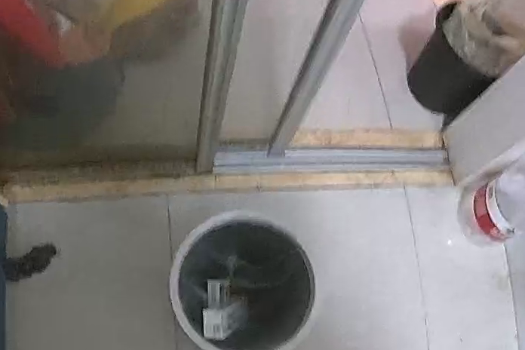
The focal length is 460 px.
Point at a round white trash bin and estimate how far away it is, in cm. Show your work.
Location: (182, 312)
Edge pixels: (171, 270), (313, 307)
Size in pixels = √((313 - 171)² + (307 - 270)²) = 147 px
Physical size ≈ 24.6 cm
Distance = focal length × physical size / size in pixels = 460 × 24.6 / 147 = 77.0 cm
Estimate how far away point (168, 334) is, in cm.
95.6
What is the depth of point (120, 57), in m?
0.65
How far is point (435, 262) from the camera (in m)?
1.04
